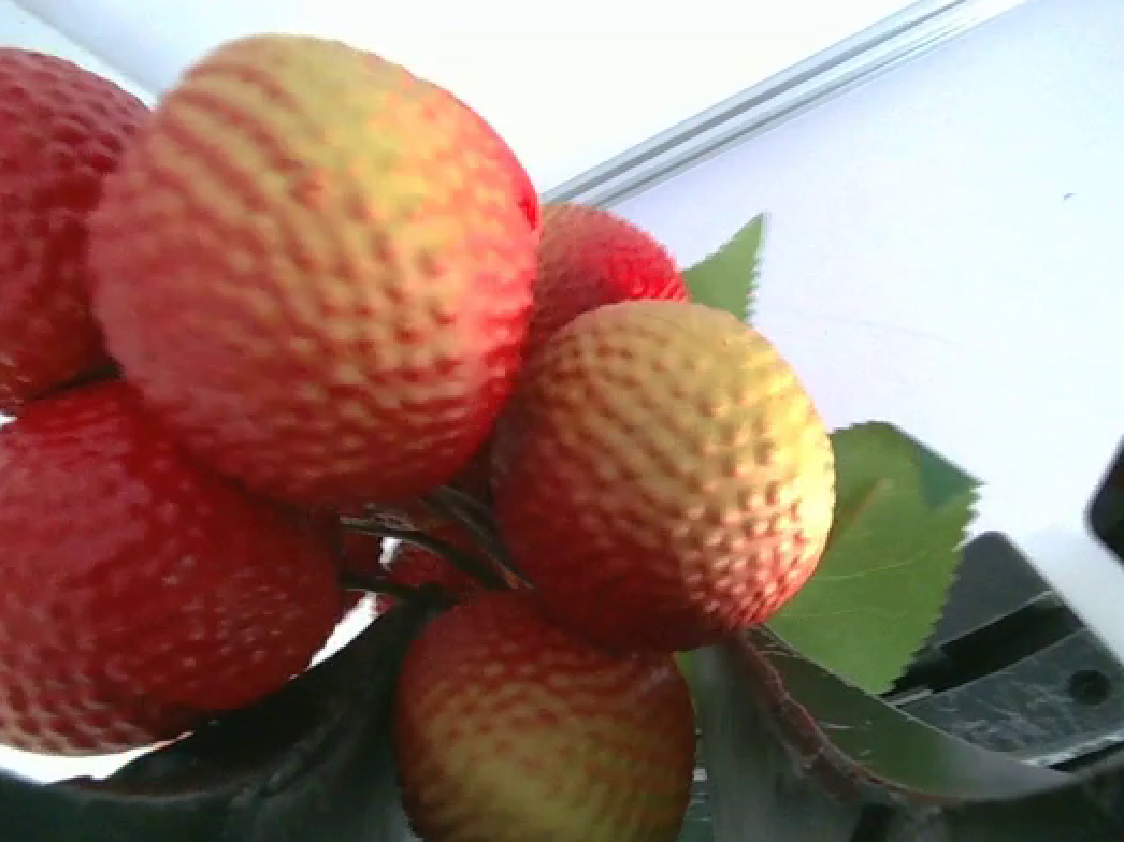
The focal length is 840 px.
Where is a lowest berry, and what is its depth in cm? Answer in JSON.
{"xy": [544, 750], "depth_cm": 9.1}
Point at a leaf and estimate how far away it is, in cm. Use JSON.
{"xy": [865, 557], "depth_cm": 13.7}
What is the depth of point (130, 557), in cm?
7.5
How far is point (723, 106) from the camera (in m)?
0.754
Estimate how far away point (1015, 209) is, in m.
0.673
